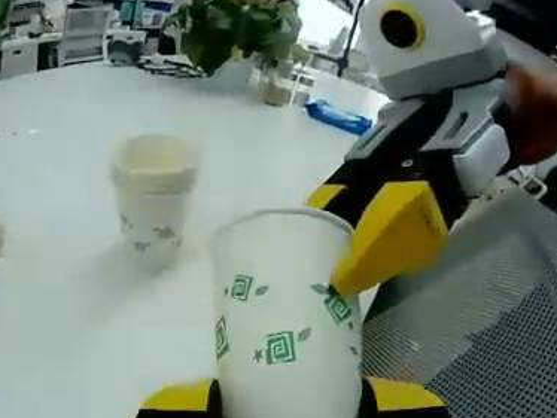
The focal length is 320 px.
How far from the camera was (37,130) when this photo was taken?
1.407 ft

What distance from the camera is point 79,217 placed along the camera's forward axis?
0.941 feet

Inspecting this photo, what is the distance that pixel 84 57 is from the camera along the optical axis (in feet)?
7.26

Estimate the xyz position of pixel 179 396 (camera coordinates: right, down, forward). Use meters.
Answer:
(-0.034, 0.062, 0.089)

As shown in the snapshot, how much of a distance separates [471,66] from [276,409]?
17.9cm

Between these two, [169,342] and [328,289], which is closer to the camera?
[328,289]

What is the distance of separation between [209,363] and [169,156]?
16.0 cm

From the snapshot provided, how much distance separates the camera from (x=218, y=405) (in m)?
0.09

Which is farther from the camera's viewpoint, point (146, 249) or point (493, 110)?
point (146, 249)

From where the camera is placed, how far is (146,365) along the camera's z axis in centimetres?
18.6

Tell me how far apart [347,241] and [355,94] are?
1.45m

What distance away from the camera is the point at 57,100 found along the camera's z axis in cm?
56.2

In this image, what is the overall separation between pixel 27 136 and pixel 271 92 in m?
0.61

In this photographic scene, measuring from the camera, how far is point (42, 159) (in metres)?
0.36

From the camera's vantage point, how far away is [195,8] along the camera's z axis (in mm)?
657

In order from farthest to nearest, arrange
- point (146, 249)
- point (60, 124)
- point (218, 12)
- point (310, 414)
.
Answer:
1. point (218, 12)
2. point (60, 124)
3. point (146, 249)
4. point (310, 414)

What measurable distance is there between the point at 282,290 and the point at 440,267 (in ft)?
0.83

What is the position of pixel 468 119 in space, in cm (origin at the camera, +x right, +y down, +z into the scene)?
(8.6, -4.3, 12.2)

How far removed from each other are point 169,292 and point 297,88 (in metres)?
0.74

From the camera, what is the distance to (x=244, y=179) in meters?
0.43

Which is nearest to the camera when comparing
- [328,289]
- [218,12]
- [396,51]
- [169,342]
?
[328,289]

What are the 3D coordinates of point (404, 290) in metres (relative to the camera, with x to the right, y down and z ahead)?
(0.134, 0.086, 0.307)

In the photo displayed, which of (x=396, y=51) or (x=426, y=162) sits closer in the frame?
(x=426, y=162)
